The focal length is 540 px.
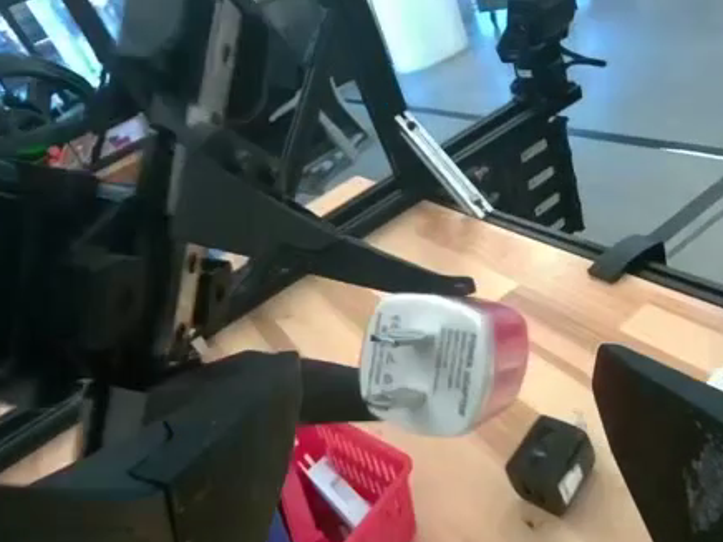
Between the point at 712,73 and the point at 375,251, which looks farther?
the point at 712,73

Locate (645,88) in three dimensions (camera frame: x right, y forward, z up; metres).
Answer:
(1.443, 2.607, 0.927)

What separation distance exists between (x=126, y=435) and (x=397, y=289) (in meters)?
0.076

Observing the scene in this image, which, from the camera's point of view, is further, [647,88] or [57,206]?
[647,88]

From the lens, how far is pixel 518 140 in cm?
68.4

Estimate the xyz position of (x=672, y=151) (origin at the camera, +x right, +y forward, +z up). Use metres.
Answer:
(1.263, 2.079, 0.486)

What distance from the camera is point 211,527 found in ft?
0.225

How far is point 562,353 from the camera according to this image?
0.369m

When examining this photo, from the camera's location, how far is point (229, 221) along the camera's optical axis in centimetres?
13.4

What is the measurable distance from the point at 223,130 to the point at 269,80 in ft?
0.144

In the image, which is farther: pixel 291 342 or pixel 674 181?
pixel 674 181

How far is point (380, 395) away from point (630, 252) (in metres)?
0.366

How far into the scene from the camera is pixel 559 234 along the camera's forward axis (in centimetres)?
48.7

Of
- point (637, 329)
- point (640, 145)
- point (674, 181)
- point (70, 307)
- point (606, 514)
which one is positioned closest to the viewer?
point (70, 307)

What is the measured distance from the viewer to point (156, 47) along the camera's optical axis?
13.0 centimetres

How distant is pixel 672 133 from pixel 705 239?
0.790 meters

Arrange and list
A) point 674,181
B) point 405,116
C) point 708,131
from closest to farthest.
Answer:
point 405,116 → point 674,181 → point 708,131

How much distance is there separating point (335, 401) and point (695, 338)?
0.963 feet

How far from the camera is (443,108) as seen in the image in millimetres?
3283

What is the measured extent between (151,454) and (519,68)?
29.60 inches

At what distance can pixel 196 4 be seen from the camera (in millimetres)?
135

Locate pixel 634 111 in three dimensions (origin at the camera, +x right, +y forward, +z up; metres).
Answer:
(1.300, 2.455, 0.760)

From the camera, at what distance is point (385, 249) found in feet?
1.955
